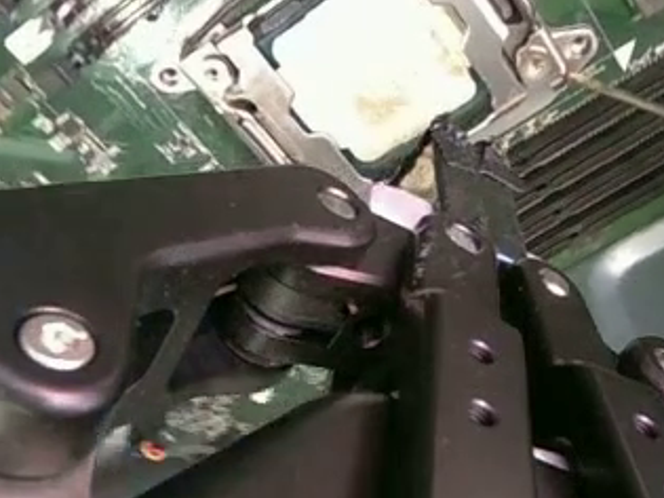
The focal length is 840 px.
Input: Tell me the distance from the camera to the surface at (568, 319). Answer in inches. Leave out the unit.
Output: 4.6
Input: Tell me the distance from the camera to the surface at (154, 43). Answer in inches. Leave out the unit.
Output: 8.6
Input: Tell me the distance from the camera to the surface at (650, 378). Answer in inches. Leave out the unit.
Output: 4.3
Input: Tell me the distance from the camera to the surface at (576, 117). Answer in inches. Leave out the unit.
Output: 8.9
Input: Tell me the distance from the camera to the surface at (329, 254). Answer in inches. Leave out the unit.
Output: 4.3
